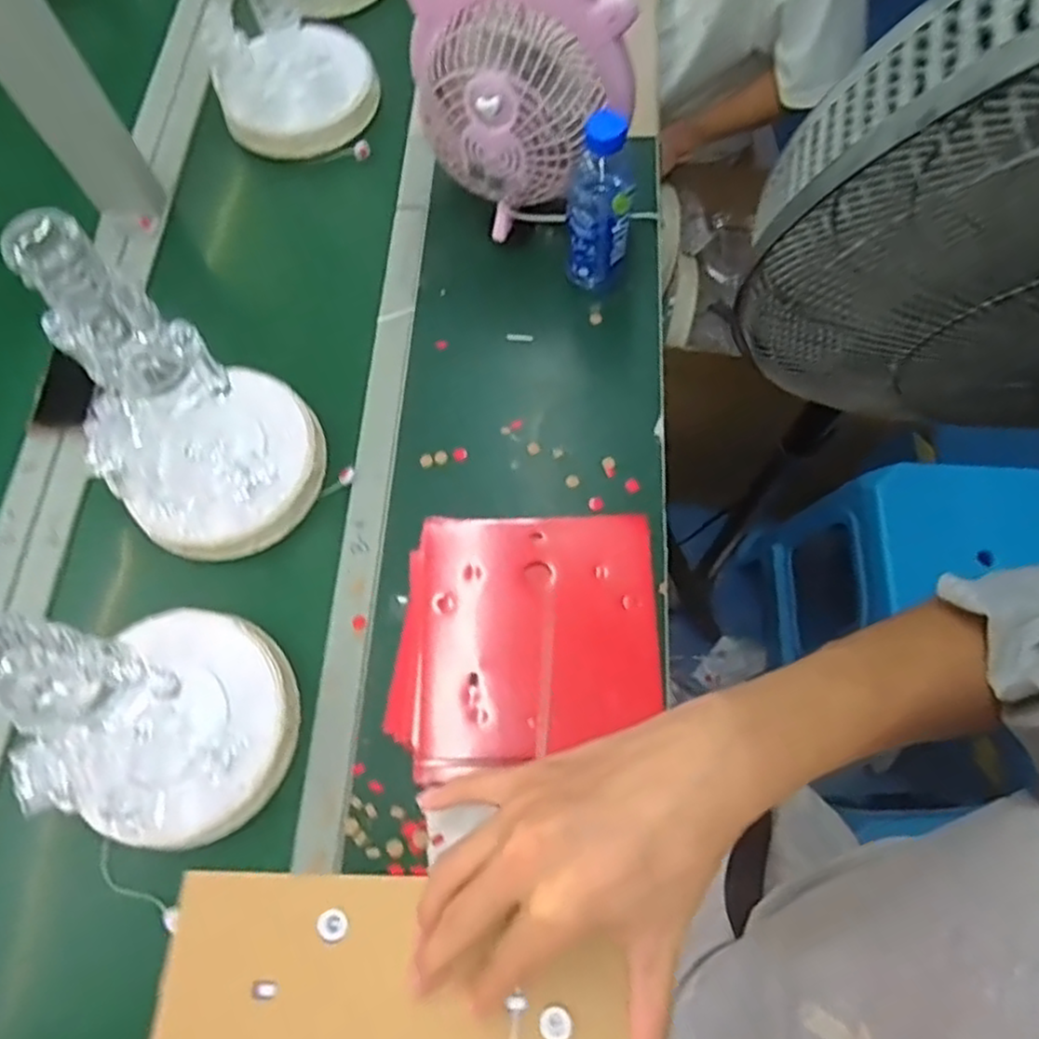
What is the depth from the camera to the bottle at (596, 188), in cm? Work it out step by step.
Opposite edges: (607, 107), (590, 292)
Physical size across the line of sight ≈ 20.7 cm
Size in pixels = sqrt((607 - 590)^2 + (292 - 107)^2) = 186 px
Focal length ≈ 710 px
Distance from the camera = focal length * physical size / size in pixels = 710 * 20.7 / 186 = 79.0 cm
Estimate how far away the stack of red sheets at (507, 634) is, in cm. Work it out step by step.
Opposite edges: (389, 690), (664, 690)
Physical size across the line of sight ≈ 26.8 cm
Size in pixels = 664 - 389 = 275 px
Distance from the camera = focal length * physical size / size in pixels = 710 * 26.8 / 275 = 69.2 cm
